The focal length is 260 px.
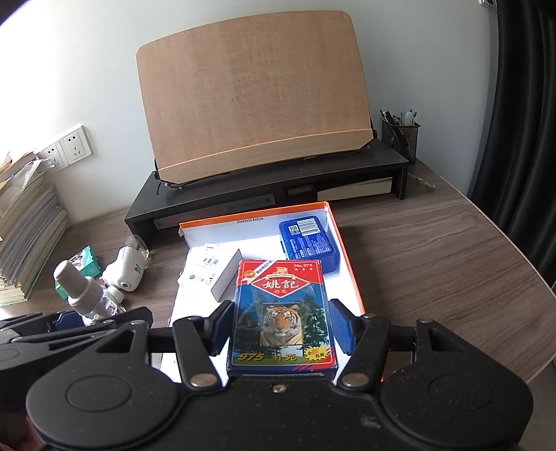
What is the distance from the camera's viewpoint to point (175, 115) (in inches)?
14.85

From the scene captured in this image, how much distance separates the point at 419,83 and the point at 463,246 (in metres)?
0.44

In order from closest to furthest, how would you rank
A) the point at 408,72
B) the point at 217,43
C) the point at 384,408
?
the point at 384,408, the point at 217,43, the point at 408,72

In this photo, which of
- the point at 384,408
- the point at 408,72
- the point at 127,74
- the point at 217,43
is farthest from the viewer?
the point at 408,72

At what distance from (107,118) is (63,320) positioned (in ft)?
1.70

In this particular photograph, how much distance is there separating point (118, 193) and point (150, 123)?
0.919 feet

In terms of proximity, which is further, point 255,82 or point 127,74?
point 127,74

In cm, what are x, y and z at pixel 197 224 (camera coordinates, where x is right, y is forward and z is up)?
(-12.7, 38.5, 2.9)

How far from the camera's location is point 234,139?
0.41 m

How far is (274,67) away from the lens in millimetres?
360

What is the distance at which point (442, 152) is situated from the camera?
621 millimetres

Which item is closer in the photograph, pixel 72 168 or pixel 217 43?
pixel 217 43

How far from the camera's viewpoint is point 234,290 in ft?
1.09

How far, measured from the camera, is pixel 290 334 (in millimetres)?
123

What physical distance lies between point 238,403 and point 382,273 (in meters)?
0.31

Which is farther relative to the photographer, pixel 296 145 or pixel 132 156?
pixel 132 156

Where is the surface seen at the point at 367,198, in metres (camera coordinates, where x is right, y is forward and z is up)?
(0.160, 0.452, 0.081)

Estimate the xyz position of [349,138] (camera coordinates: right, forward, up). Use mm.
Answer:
(121, 411, 180)

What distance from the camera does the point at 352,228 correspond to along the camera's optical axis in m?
0.40

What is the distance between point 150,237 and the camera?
0.44 meters

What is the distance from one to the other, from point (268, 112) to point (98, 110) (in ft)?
1.33

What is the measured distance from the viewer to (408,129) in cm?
48.3

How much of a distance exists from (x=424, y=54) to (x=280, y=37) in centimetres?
38.4
